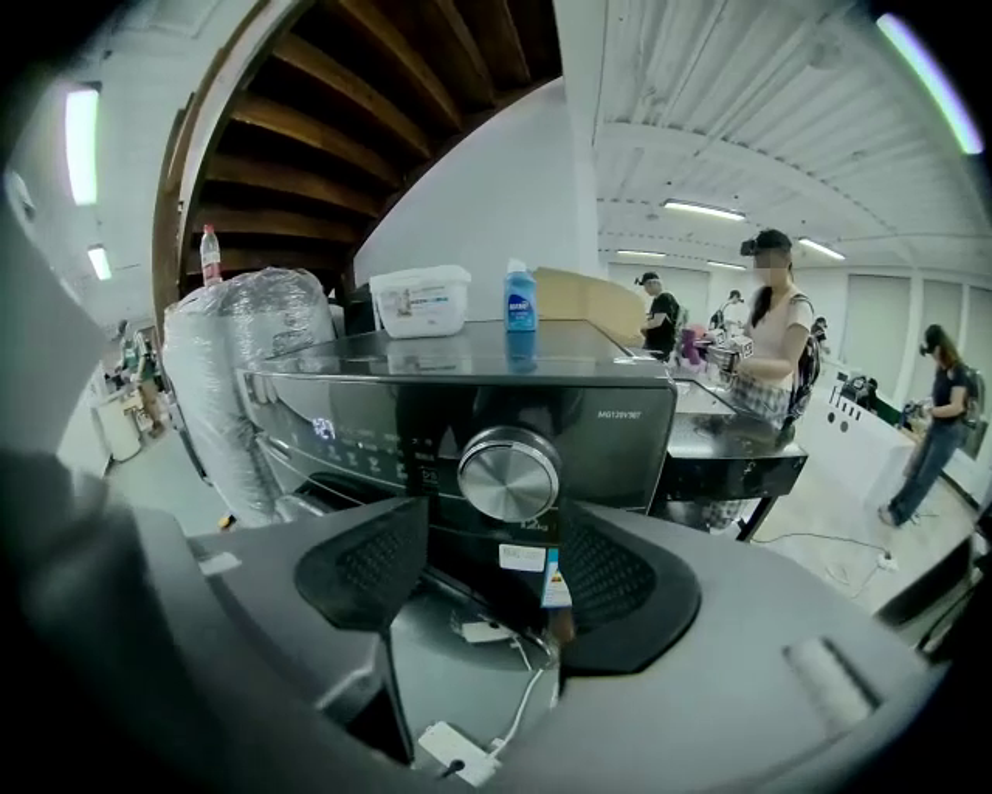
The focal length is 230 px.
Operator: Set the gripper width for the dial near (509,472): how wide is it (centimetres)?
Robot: 6.2
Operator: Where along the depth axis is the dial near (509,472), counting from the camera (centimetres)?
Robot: 13.3
